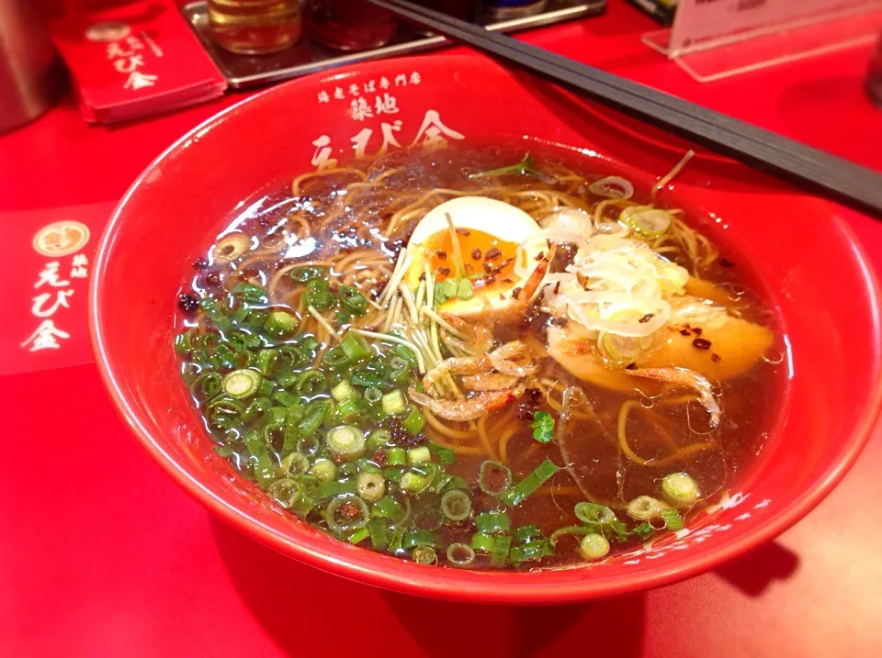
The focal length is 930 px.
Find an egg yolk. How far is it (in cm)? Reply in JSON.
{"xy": [475, 258], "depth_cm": 32.1}
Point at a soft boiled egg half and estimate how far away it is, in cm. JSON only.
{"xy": [476, 250], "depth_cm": 32.2}
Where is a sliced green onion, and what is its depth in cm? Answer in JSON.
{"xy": [529, 484], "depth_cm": 26.5}
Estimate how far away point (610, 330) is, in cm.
29.1
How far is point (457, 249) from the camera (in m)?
0.318
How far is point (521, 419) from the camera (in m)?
0.281
